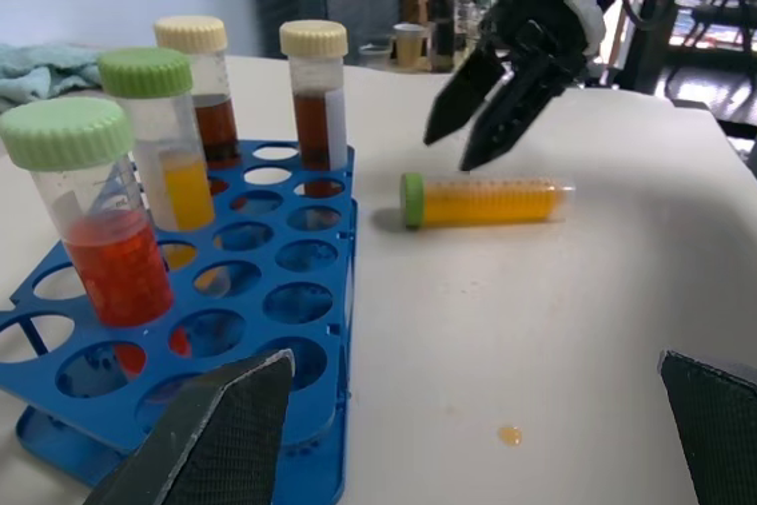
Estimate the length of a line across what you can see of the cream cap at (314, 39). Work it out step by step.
Actual size ≈ 3.3 cm
Edge pixels: (281, 39), (346, 39)
Apparent size = 346 - 281 = 65 px
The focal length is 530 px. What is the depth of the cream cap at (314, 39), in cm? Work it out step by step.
Distance = focal length · actual size / apparent size = 530 · 3.3 / 65 = 26.9 cm
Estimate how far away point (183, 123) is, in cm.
22.3
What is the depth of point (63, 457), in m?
0.196
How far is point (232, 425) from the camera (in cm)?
7.4
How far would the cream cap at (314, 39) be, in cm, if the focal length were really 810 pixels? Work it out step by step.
Distance = focal length · actual size / apparent size = 810 · 3.3 / 65 = 41.1 cm
